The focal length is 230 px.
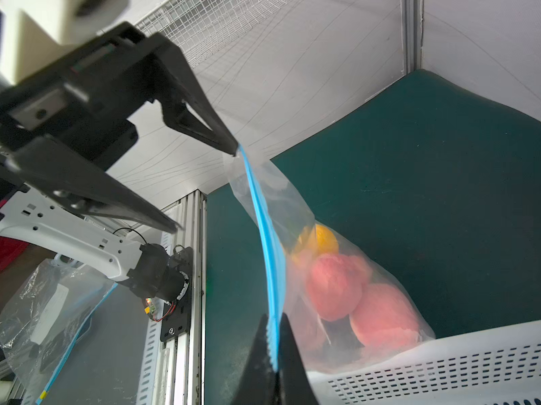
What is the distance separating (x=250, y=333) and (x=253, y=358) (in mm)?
398

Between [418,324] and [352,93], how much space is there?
572 mm

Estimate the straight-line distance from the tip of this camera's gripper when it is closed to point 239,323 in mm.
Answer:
390

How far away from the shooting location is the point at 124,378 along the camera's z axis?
0.48 meters

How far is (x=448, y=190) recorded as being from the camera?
425 mm

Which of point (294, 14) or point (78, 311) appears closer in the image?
point (294, 14)

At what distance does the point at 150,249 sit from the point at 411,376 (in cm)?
44.7

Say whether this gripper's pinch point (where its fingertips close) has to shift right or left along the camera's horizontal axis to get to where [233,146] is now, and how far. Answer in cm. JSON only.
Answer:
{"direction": "left", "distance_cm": 2.6}

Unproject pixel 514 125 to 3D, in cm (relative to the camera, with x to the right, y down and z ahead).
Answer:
(47.2, -14.0, 44.5)

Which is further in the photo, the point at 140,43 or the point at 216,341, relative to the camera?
the point at 216,341

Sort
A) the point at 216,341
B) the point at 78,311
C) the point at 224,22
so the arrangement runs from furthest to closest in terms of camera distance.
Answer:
1. the point at 78,311
2. the point at 224,22
3. the point at 216,341

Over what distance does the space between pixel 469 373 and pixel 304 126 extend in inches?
22.86

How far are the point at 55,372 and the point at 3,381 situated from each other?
0.25 m

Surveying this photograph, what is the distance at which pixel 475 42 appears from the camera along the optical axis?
473mm

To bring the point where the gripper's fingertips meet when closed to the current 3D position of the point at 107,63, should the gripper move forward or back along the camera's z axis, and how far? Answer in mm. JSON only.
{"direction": "forward", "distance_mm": 31}

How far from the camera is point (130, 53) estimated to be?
0.437ft

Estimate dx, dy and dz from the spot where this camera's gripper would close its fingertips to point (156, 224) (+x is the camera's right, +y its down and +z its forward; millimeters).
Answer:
(-73, -36, 51)

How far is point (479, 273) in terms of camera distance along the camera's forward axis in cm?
33.8

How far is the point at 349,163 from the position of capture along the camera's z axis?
0.56 meters

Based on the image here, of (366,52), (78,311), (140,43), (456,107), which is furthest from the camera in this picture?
(78,311)

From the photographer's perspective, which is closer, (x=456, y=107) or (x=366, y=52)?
(x=456, y=107)

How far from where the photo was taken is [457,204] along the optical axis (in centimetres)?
40.5

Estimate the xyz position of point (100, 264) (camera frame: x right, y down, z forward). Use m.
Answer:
(-0.286, 0.098, 0.379)

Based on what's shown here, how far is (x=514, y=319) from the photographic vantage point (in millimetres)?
296

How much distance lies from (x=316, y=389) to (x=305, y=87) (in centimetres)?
59.3

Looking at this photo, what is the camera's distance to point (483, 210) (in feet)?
1.25

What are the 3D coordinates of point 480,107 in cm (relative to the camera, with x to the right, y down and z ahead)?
(45.7, -19.4, 49.9)
